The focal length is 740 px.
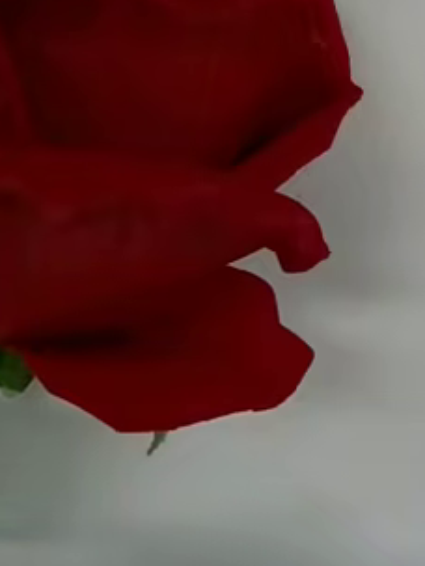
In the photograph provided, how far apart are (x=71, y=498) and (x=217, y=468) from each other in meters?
0.033

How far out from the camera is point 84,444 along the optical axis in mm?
158

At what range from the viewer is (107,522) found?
0.164 metres

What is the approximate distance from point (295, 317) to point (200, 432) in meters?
0.033

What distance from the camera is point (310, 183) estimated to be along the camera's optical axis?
136mm

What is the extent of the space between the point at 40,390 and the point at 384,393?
7.1cm

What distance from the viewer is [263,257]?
14.0cm

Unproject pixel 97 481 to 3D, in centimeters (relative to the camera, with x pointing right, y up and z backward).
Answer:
(-2.4, -4.2, -16.1)

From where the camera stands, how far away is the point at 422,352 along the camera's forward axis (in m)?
0.146

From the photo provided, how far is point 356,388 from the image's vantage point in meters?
0.150

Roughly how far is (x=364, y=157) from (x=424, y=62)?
0.065ft

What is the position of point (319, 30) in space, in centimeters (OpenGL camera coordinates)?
(1.8, 4.1, -11.7)

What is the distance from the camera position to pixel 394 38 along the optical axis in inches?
4.95

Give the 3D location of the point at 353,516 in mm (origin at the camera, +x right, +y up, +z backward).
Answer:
(31, -51, -160)

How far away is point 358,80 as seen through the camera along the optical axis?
0.129 m

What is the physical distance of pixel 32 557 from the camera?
0.169 metres
